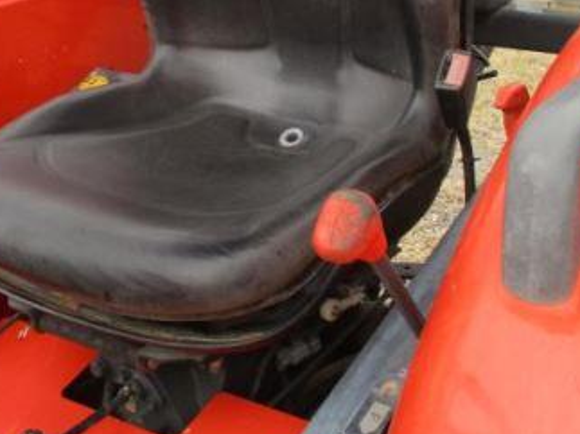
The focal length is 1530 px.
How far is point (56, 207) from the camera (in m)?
1.68
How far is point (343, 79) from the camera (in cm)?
201.9
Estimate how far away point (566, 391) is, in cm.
121.4
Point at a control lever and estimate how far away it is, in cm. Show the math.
Location: (361, 246)
Edge pixels: (325, 198), (424, 329)
Size in the image = √((424 − 325)² + (329 − 198)²) = 164 px
Real size ≈ 13.9 cm
Distance = focal length × real size ÷ size in the image = 1530 × 13.9 ÷ 164 = 129.7 cm
